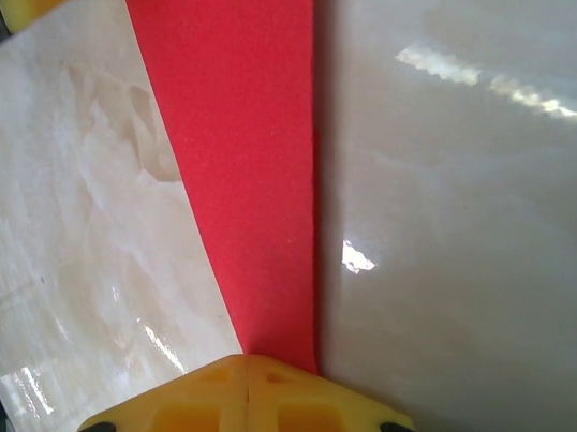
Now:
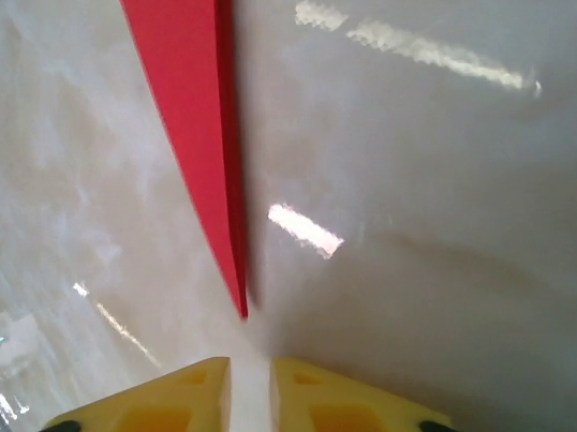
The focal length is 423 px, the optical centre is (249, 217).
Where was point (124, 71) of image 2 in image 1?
[204, 293]
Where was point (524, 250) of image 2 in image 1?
out of view
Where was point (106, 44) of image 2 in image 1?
[185, 259]
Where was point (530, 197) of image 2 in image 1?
out of view
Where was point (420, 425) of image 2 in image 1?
on the gripper
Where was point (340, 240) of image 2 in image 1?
moved
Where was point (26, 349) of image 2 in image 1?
out of view
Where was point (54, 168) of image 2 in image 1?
[118, 329]
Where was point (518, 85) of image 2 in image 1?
out of view
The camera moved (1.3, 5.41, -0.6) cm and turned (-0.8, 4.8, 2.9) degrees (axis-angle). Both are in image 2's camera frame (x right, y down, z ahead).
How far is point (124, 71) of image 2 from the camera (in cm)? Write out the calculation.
Match in image 1: (204, 293)
Lens distortion: small
Corrected for the turn = (204, 293) rotated by (0.8, -4.8, -2.9) degrees = (172, 291)
Parallax in y = 291 − 71 = 220 px
Pixels from centre = 291 − 217 = 74 px
Depth = (focal length × move down − pixels from centre × move ahead) / parallax = (423 × 5.41 − 74 × (-0.6)) / 220 = (2288.43 − (-44.4)) / 220 = 2332.83 / 220 = 10.6 cm
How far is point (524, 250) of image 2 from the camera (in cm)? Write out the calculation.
Match in image 1: out of view, so can't triangulate
Depth by eye ≈ 5.9 cm
